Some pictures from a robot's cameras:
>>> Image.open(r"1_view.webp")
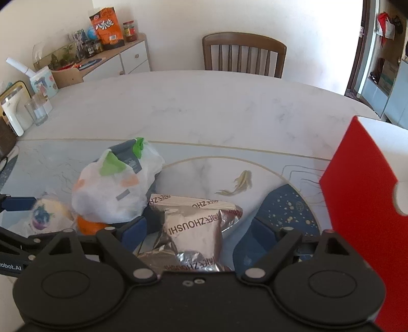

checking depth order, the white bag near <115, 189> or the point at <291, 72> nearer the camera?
The white bag near <115, 189>.
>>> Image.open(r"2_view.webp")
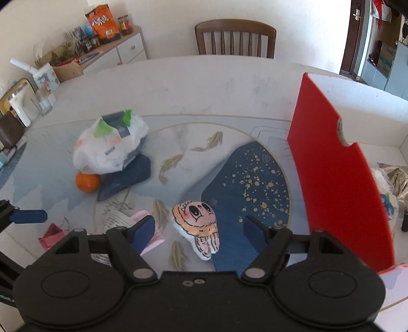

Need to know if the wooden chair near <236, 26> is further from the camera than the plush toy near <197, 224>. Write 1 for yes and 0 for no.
1
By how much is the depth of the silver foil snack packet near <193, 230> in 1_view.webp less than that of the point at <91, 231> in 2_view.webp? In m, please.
0.076 meters.
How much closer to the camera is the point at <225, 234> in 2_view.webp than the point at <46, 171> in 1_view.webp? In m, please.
0.072 meters.
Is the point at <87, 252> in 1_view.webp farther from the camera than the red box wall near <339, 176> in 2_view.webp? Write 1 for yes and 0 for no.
0
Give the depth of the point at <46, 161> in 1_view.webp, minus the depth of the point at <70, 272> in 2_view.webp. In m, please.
0.222 meters.
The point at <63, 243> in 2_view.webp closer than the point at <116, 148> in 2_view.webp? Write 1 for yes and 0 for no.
1
